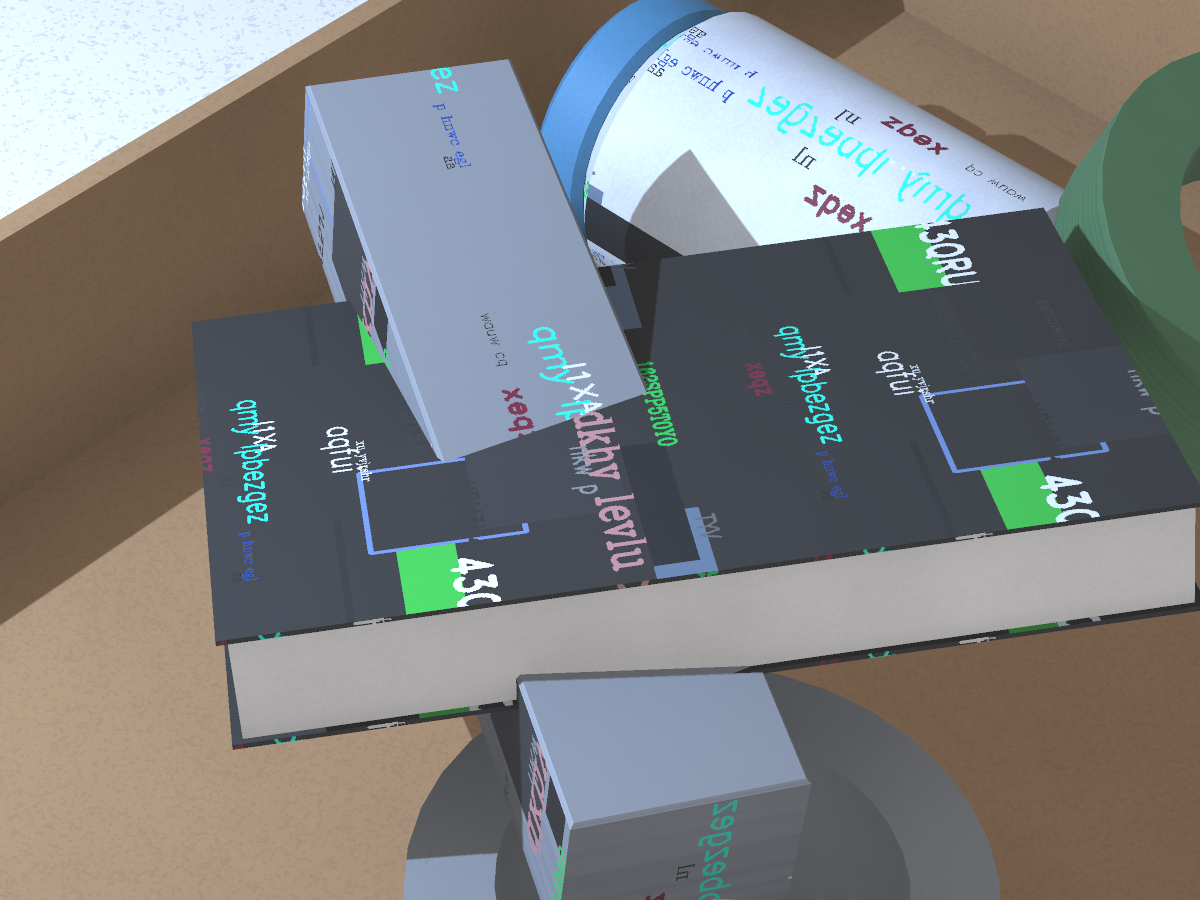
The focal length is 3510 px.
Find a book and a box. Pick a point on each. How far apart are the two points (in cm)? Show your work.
Book: pixel (698, 498), depth: about 64.0 cm
Box: pixel (502, 362), depth: about 67.8 cm
Gap across the image: about 4.5 cm
Depth gap = 67.8 - 64.0 = 3.8 cm
Straight-line distance = sqrt(gap across the image^2 + depth gap^2) = sqrt(4.5^2 + 3.8^2) = 5.9 cm
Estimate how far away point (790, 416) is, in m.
0.664
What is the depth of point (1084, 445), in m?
0.646
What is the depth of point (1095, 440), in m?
0.647
